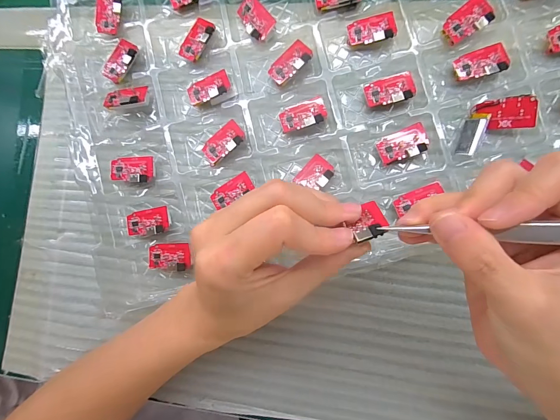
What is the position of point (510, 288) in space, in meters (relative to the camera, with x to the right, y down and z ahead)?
(0.094, 0.032, 0.129)

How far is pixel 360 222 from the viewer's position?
0.162m

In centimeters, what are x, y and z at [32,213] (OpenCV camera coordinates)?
(-22.3, 0.3, 28.8)

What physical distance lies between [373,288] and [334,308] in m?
0.033

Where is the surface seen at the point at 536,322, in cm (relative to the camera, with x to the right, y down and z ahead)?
(10.3, 4.5, 12.8)

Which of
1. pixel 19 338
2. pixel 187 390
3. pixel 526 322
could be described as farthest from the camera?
pixel 19 338

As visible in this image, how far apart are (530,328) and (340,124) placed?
162mm

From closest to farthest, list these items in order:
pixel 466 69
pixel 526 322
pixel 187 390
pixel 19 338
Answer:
pixel 526 322
pixel 466 69
pixel 187 390
pixel 19 338

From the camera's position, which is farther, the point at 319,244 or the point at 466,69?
the point at 466,69

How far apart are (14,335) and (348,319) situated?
0.965 ft

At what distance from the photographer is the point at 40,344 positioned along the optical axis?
0.278 metres

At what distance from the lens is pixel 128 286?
0.262 m

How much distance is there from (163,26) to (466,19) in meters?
0.242

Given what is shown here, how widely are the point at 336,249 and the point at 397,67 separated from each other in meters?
0.176

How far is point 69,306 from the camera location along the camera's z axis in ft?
0.902

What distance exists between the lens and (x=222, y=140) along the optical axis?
257mm

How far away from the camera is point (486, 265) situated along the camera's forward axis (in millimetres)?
129

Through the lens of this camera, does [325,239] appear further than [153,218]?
No

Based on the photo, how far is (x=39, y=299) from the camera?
0.281m

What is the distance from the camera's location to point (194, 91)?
0.855 feet

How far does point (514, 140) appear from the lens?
0.765 feet

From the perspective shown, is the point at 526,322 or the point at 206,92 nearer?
the point at 526,322

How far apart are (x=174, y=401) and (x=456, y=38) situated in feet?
1.167
